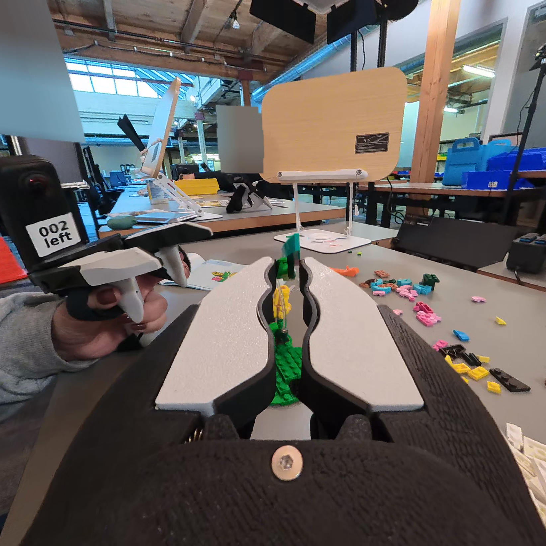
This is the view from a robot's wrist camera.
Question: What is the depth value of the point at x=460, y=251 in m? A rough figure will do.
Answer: 0.55 metres.

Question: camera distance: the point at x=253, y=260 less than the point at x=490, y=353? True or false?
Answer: False.

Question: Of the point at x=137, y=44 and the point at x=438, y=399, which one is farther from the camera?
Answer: The point at x=137, y=44.

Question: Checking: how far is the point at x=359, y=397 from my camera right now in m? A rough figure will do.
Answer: 0.06 metres.

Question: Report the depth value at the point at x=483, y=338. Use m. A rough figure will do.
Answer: 0.27 metres.

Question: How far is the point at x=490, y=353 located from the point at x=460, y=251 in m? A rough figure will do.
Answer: 0.38 metres.

